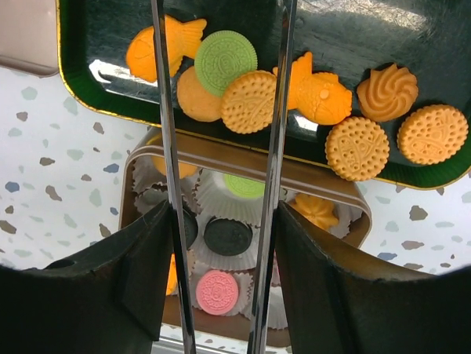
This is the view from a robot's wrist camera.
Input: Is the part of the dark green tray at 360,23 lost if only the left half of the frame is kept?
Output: Yes.
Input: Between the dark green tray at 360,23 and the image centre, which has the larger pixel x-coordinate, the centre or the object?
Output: The object.
